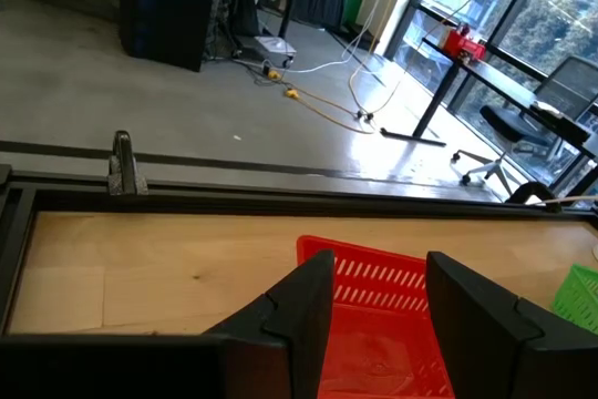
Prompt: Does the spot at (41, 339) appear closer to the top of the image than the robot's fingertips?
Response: no

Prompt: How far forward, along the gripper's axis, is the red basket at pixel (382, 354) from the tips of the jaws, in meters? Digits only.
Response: 0.123

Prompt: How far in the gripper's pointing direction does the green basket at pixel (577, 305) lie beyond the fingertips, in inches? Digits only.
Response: 8.8

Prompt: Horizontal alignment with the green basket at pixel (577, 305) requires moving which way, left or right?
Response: right

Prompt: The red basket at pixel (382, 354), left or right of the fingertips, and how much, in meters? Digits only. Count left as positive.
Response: -0.018

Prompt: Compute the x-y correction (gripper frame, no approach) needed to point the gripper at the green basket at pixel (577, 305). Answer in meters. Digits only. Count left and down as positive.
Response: [-0.236, 0.176]

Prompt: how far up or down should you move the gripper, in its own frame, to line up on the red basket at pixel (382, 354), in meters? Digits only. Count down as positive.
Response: 0.148

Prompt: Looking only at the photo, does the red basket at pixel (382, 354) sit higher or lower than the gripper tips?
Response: lower

